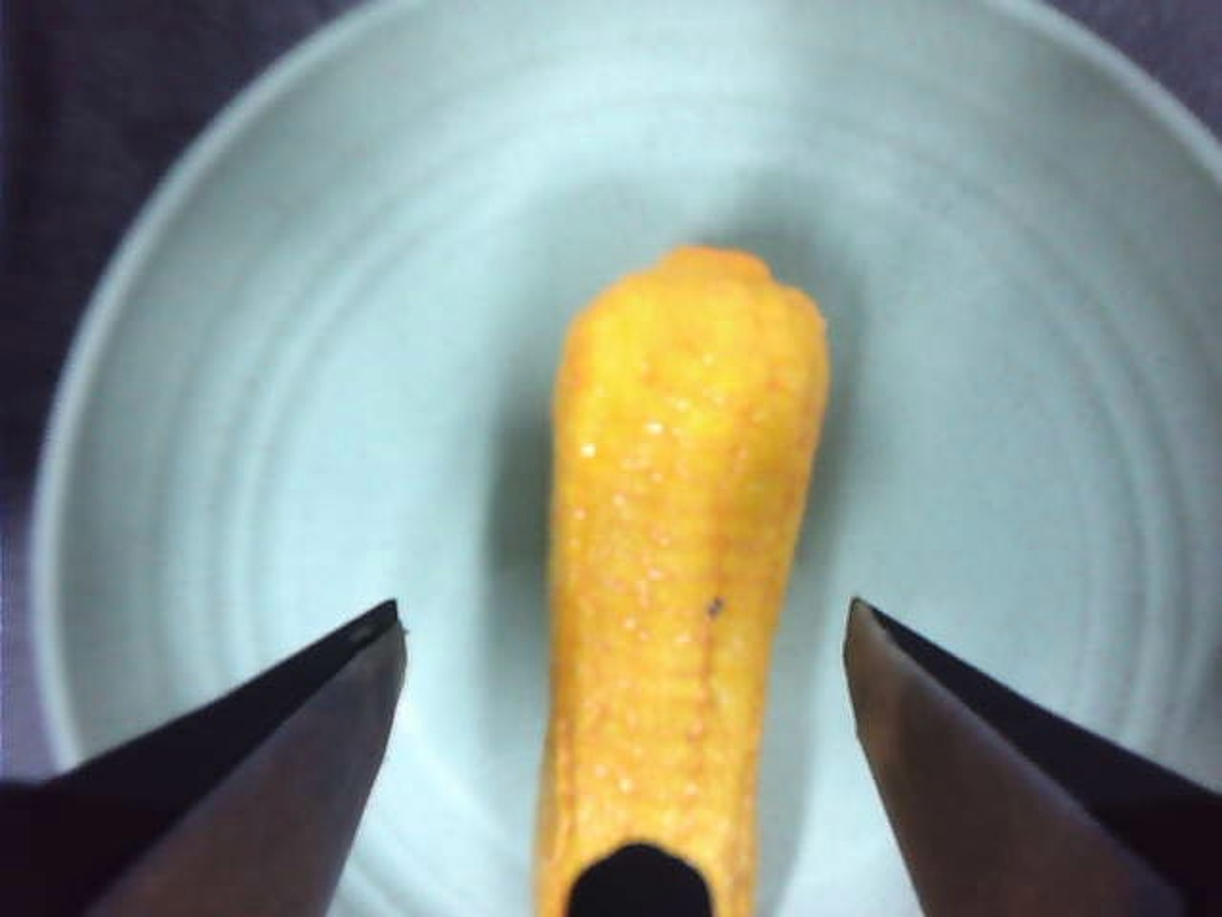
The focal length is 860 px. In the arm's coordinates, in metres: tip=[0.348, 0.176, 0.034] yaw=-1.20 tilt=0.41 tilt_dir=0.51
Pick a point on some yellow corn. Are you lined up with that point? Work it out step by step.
Yellow corn: at (694, 371)
Where the gripper would land: (625, 622)
Error right in the picture ≈ 0.009 m
Error up in the picture ≈ 0.037 m
Picture right, in the arm's axes = (cos(yaw), sin(yaw)) = (cos(-1.20), sin(-1.20)) = (0.362, -0.932)
Picture up, in the arm's axes = (-sin(yaw), cos(yaw)) = (0.932, 0.362)
Move = error right · picture right + error up · picture up = 0.009 · (0.362, -0.932) + 0.037 · (0.932, 0.362) = (0.038, 0.005) m
Goal = tip + move = (0.348, 0.176) + (0.038, 0.005) = (0.386, 0.181) m
Length of the move = √(0.038² + 0.005²) = 0.038 m
Lined up (within 0.02 m)? 0.038 ≥ 0.02, so no
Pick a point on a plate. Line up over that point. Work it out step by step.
Plate: at (298, 430)
Where the gripper would land: (625, 622)
Error right in the picture ≈ -0.060 m
Error up in the picture ≈ 0.031 m
Picture right, in the arm's axes = (cos(yaw), sin(yaw)) = (cos(-1.20), sin(-1.20)) = (0.362, -0.932)
Picture up, in the arm's axes = (-sin(yaw), cos(yaw)) = (0.932, 0.362)
Move = error right · picture right + error up · picture up = -0.060 · (0.362, -0.932) + 0.031 · (0.932, 0.362) = (0.007, 0.067) m
Goal = tip + move = (0.348, 0.176) + (0.007, 0.067) = (0.355, 0.243) m
Length of the move = √(0.007² + 0.067²) = 0.067 m
Lined up before moving (within 0.02 m)? 0.067 ≥ 0.02, so no
